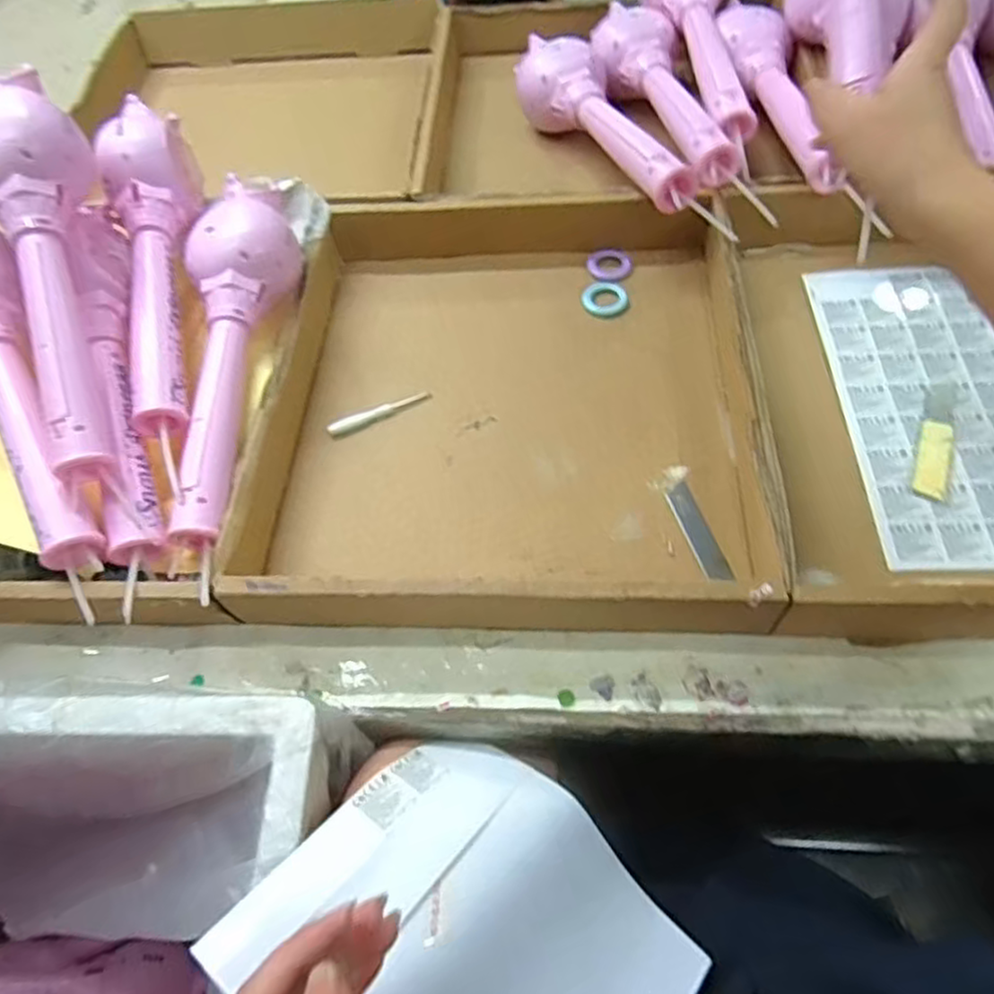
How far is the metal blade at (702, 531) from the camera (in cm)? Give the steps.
Edges: (674, 484), (723, 580)
Real size ≈ 7.4 cm
Apparent size = √((723 − 674)² + (580 − 484)²) = 108 px
Focal length ≈ 700 px
Depth = focal length × real size / apparent size = 700 × 7.4 / 108 = 48.0 cm
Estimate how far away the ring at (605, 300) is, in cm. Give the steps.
Edges: (580, 300), (629, 300)
Real size ≈ 4.2 cm
Apparent size = 629 − 580 = 49 px
Depth = focal length × real size / apparent size = 700 × 4.2 / 49 = 60.0 cm
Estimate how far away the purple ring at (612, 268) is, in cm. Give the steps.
Edges: (585, 265), (633, 265)
Real size ≈ 4.2 cm
Apparent size = 633 − 585 = 48 px
Depth = focal length × real size / apparent size = 700 × 4.2 / 48 = 61.2 cm
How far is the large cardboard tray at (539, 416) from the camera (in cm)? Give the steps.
Edges: (219, 564), (786, 564)
Real size ≈ 43.1 cm
Apparent size = 786 − 219 = 567 px
Depth = focal length × real size / apparent size = 700 × 43.1 / 567 = 53.2 cm
